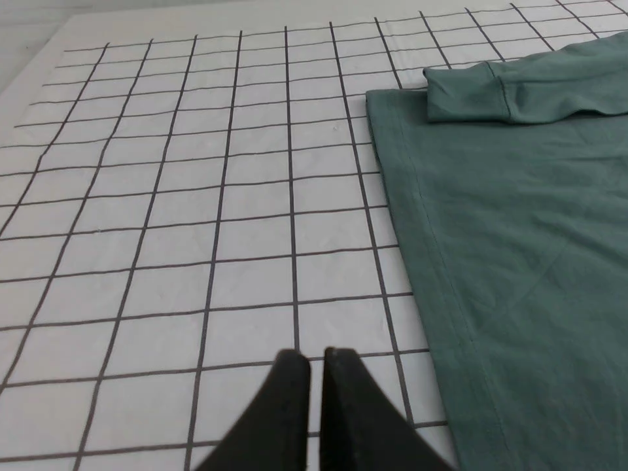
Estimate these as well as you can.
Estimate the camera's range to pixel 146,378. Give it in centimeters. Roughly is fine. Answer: 28cm.
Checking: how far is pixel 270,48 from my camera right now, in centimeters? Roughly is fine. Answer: 58cm.
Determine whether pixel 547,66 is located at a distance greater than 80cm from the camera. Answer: No.
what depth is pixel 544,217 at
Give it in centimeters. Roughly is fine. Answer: 35cm.
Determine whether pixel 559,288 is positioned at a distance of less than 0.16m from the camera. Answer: No.
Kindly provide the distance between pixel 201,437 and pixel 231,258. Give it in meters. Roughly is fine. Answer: 0.12m.
